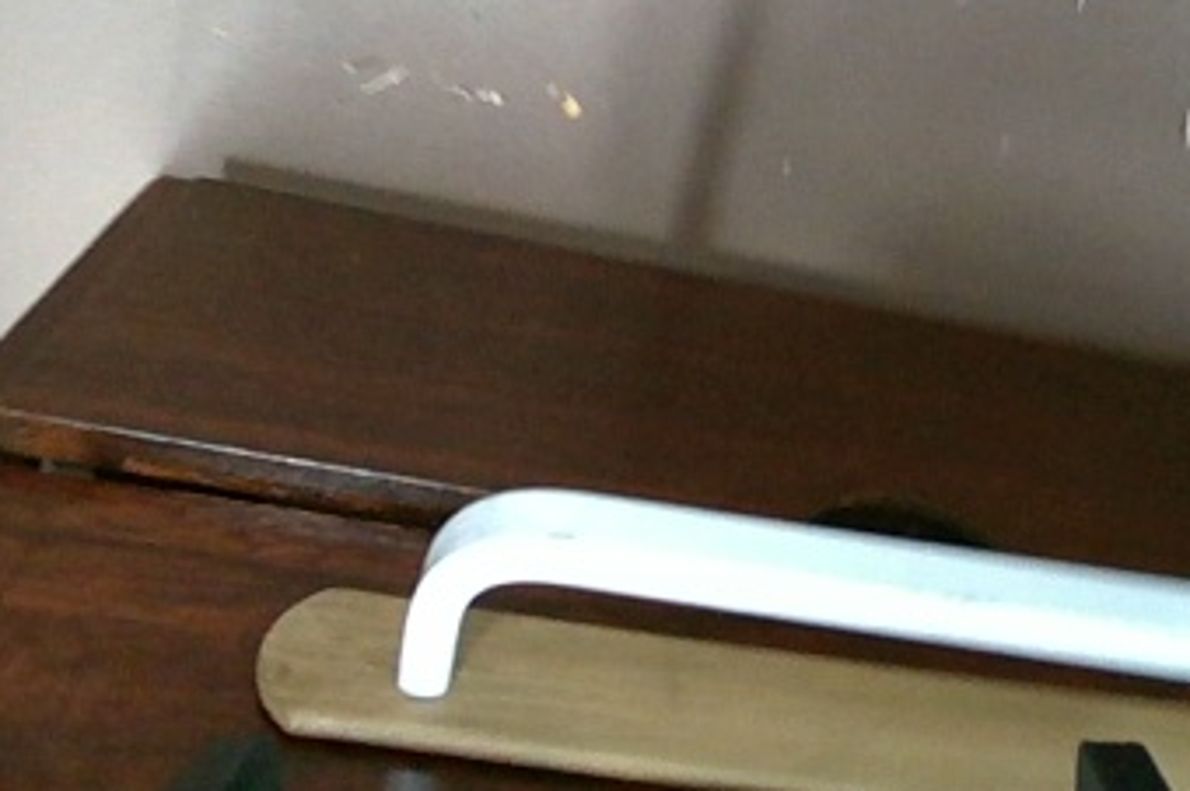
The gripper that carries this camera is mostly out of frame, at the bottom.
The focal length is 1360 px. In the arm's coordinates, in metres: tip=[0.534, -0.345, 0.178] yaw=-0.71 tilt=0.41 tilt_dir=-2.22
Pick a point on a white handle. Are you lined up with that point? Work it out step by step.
White handle: pixel (530, 537)
Where the gripper would land: (696, 155)
Error right in the picture ≈ -0.020 m
Error up in the picture ≈ 0.014 m, after correcting for the viewing angle (in raw pixels, the point is below the landing spot)
Picture right, in the arm's axes = (cos(yaw), sin(yaw)) = (cos(-0.71), sin(-0.71)) = (0.758, -0.652)
Picture up, in the arm's axes = (-sin(yaw), cos(yaw)) = (0.652, 0.758)
Move = error right × picture right + error up × picture up = -0.020 × (0.758, -0.652) + 0.014 × (0.652, 0.758) = (-0.006, 0.024) m
Goal = tip + move = (0.534, -0.345) + (-0.006, 0.024) = (0.528, -0.321) m
Length of the move = √((-0.006)² + 0.024²) = 0.025 m
Lined up (within 0.02 m)? 0.025 ≥ 0.02, so no
